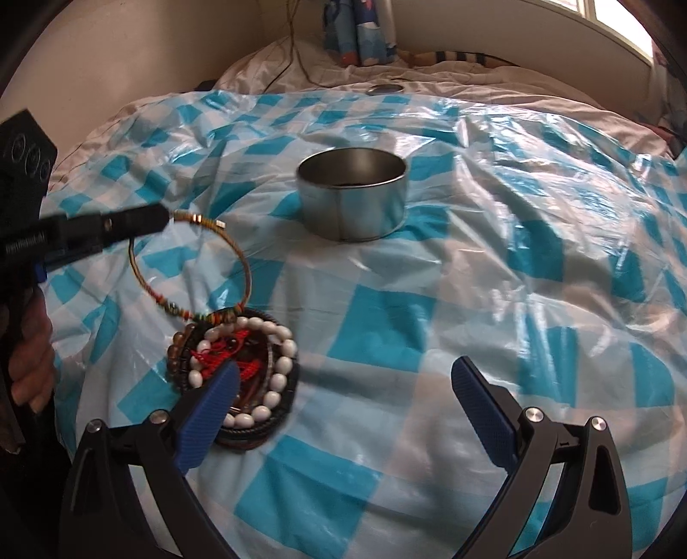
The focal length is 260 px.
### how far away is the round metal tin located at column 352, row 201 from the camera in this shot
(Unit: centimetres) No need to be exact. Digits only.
19

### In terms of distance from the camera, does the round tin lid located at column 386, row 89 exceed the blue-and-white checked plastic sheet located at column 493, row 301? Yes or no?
yes

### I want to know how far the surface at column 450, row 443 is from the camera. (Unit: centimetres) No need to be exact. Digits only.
10

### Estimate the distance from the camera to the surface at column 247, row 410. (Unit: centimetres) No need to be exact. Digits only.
13

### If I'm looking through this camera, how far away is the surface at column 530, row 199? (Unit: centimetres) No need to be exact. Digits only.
20

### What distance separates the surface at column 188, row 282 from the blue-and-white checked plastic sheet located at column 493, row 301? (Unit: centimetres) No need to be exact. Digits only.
24

